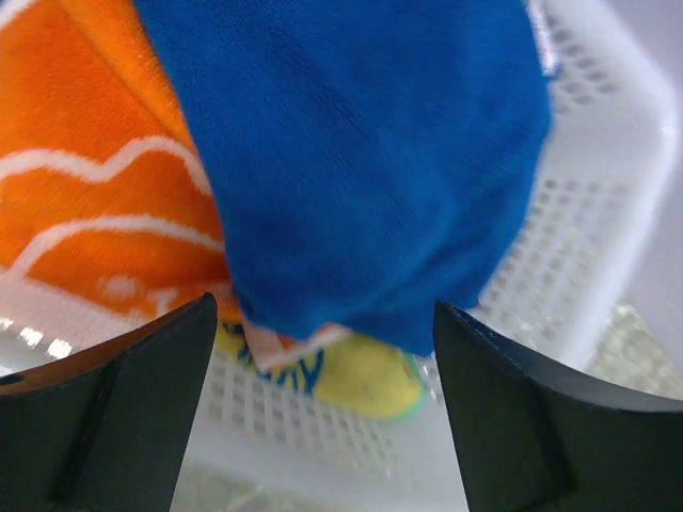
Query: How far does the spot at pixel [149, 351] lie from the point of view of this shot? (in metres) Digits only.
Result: 0.099
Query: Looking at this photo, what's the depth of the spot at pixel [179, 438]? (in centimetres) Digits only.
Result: 11.8
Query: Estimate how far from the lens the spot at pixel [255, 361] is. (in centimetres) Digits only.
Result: 20.1
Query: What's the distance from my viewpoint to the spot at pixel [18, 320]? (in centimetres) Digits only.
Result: 14.1
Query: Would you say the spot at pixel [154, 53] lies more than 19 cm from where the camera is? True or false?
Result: False.
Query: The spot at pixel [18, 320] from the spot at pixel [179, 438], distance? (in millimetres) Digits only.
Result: 75
